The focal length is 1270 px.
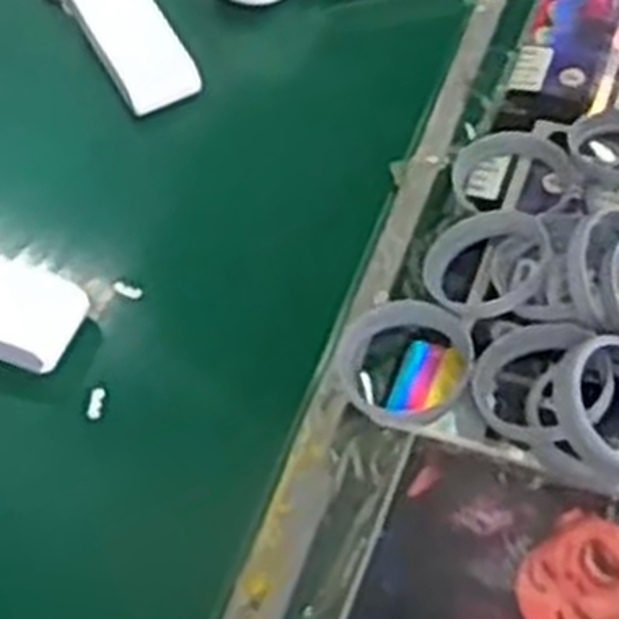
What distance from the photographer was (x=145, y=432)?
1.954 ft

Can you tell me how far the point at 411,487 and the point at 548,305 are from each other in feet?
0.349

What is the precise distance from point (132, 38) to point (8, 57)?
87mm

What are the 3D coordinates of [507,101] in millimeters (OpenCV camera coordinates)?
(105, -110, 660)

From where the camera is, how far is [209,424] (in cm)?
60.3

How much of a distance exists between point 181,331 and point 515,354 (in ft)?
0.542

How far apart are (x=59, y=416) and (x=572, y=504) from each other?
9.12 inches

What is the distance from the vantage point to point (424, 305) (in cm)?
57.3

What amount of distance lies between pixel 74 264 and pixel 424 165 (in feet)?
0.595

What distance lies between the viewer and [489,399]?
0.542 meters

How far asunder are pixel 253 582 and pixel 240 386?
11.5 centimetres

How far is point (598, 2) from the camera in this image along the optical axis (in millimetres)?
694

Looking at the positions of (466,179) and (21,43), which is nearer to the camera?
(466,179)

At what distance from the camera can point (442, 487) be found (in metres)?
0.532

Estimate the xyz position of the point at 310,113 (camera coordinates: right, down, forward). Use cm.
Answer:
(0.0, -11.1, 71.1)

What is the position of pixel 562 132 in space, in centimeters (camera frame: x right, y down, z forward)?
(12.8, -8.9, 62.7)

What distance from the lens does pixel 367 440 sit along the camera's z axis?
54.9cm

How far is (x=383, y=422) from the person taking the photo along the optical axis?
1.813 feet

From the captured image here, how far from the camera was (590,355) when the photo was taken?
1.745 feet
